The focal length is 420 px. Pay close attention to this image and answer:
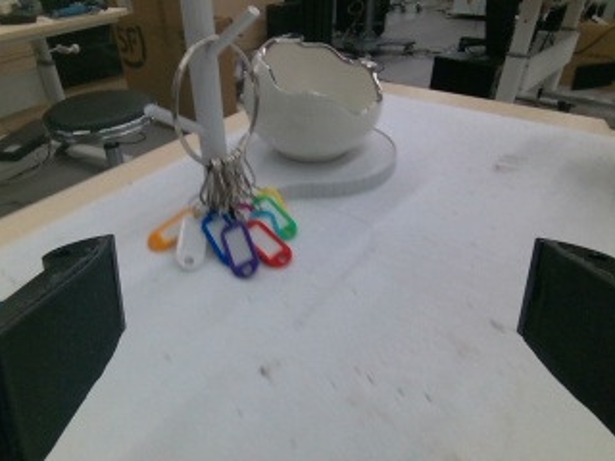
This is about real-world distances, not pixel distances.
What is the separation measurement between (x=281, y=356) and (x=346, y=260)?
99mm

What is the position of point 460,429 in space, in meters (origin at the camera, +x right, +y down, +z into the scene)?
(0.075, 0.098, 0.211)

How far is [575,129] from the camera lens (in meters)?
0.533

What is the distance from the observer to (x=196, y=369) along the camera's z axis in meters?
0.232

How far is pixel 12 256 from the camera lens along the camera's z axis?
0.310 metres

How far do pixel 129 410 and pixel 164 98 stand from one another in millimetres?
2096

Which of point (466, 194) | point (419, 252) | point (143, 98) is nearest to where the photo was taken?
point (419, 252)

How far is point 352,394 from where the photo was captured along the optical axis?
224mm

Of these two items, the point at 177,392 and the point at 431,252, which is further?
the point at 431,252

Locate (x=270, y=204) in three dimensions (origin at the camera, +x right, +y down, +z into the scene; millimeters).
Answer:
(-32, -22, 351)

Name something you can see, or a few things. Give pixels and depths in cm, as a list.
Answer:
- tags [231, 239]: 31.6 cm

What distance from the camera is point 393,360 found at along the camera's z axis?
0.798ft

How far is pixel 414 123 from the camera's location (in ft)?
1.785

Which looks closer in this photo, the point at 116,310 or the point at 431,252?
the point at 116,310

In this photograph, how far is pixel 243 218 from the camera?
0.330 m

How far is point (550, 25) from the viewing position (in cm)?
210.9

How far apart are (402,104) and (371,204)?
28.2 centimetres

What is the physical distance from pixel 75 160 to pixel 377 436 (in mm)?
2043
